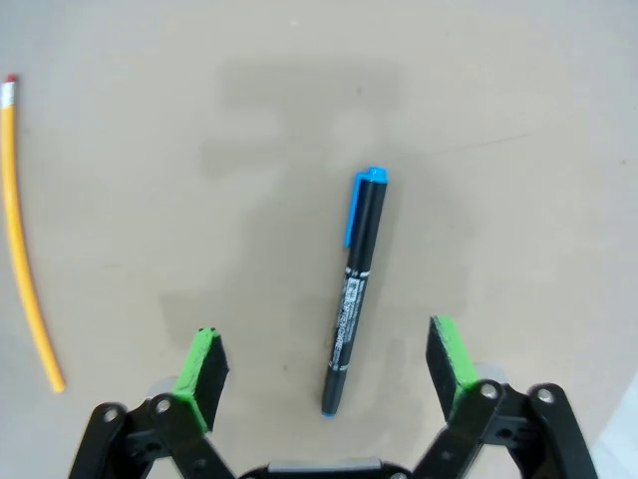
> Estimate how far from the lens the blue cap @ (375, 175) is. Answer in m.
0.15 m
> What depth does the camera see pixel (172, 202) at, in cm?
15 cm
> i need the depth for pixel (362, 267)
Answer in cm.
16 cm
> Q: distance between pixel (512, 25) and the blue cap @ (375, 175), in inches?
4 in
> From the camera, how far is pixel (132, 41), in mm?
128 mm
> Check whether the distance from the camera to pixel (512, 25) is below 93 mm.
No
